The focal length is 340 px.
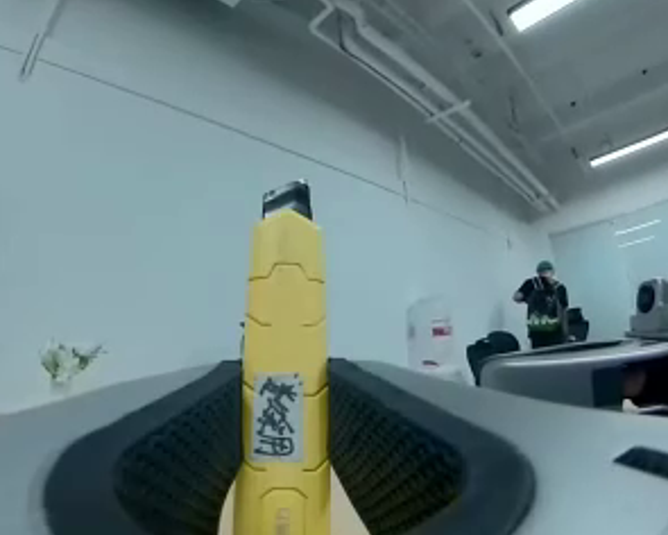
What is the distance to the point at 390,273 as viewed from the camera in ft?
7.873

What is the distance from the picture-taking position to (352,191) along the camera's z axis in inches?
88.80

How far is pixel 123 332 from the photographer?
1.165 metres

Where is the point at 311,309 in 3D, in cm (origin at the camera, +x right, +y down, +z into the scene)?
(-0.8, 1.5, 12.1)

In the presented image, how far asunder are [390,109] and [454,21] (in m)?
1.130

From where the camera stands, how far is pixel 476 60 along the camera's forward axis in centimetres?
318.5

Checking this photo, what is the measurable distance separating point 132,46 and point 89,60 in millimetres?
250

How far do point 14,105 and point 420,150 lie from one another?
306.9 centimetres

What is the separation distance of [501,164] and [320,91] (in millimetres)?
2280

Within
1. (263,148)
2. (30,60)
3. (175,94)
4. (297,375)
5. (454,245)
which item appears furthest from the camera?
(454,245)

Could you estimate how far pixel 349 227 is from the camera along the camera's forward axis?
7.131ft

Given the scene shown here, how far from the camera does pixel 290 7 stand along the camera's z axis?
80.89 inches

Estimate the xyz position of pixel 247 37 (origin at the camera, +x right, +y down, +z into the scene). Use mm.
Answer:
(-520, -1460, 1802)

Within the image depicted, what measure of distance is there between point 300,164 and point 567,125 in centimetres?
416.3

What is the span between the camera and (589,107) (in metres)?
3.746

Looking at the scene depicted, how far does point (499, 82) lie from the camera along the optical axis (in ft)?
11.650

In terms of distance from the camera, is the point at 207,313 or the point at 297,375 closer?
the point at 297,375

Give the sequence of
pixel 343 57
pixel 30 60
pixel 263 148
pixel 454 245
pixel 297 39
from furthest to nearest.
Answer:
pixel 454 245 → pixel 343 57 → pixel 297 39 → pixel 263 148 → pixel 30 60

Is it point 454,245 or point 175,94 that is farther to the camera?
point 454,245

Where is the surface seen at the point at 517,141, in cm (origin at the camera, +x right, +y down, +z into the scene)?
(228.9, -143.1, 382.1)

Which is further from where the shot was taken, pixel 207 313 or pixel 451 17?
pixel 451 17

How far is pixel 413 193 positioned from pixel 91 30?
2546 millimetres

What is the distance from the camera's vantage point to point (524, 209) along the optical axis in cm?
529.4
